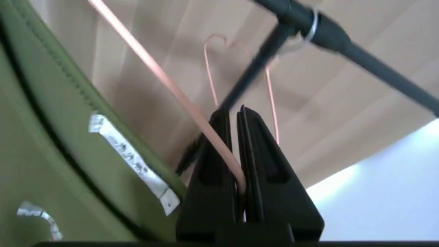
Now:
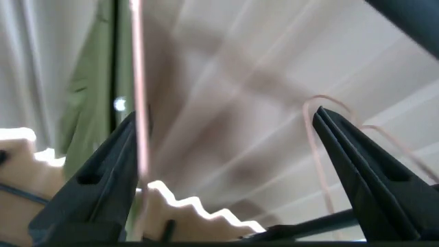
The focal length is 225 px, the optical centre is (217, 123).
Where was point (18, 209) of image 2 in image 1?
out of view
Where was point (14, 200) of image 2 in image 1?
out of view
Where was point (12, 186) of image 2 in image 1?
out of view
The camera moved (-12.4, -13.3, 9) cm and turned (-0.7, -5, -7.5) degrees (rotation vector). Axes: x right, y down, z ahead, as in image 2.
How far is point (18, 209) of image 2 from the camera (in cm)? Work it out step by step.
Match in image 1: out of view, so can't triangulate
Estimated depth ≈ 74.2 cm
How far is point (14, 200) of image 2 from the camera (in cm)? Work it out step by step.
Match in image 1: out of view, so can't triangulate
Estimated depth ≈ 74.5 cm
